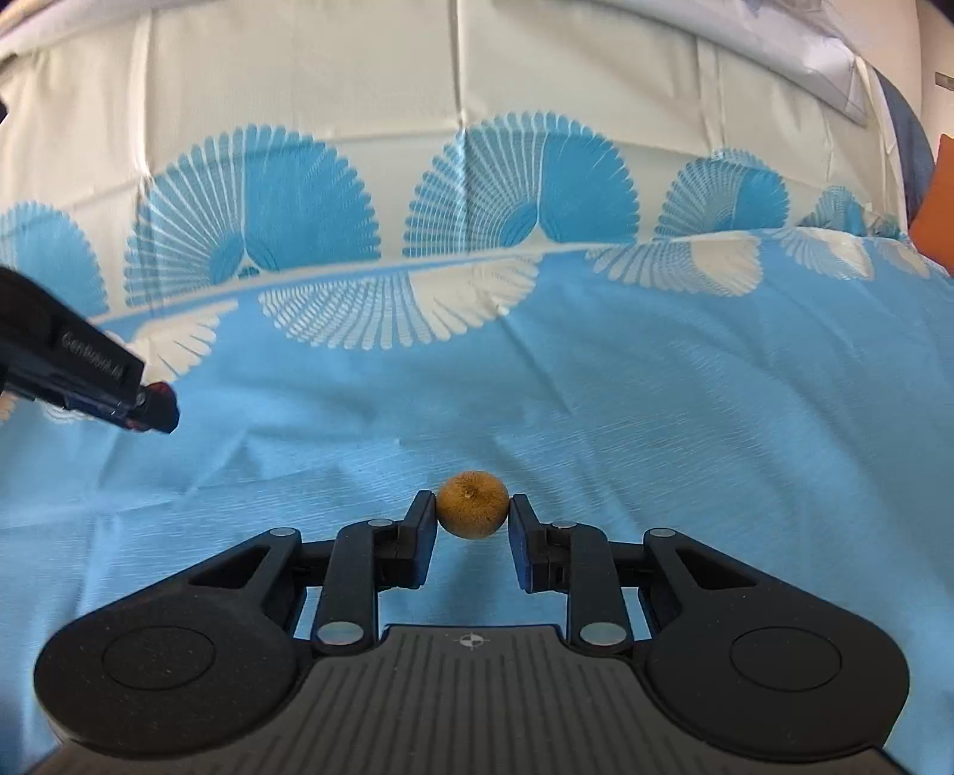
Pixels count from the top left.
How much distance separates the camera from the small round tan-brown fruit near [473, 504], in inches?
4.9in.
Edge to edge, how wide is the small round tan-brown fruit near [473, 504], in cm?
2.1cm.
